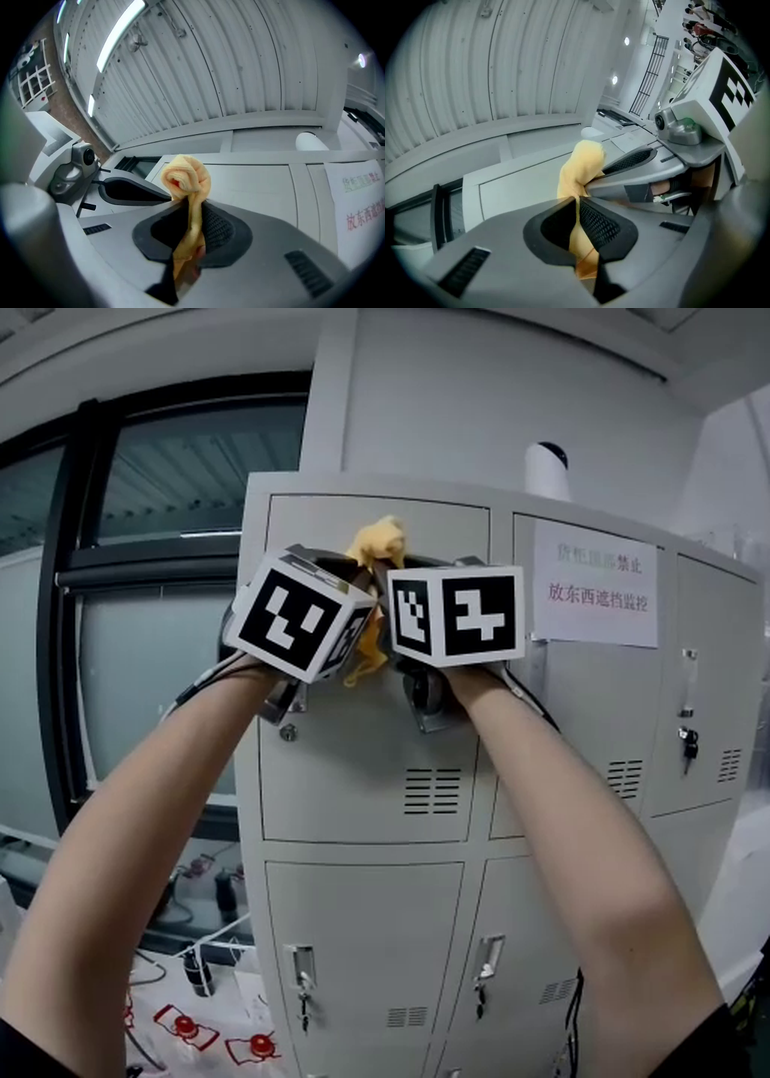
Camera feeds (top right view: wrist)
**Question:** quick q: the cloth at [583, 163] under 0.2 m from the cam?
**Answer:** Yep

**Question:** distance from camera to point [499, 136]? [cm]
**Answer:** 79.7 cm

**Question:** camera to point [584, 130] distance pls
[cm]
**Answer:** 38.8 cm

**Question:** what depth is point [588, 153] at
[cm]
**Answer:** 10.3 cm

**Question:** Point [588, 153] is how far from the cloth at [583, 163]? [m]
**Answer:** 0.012 m

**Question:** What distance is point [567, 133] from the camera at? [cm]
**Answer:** 122.8 cm

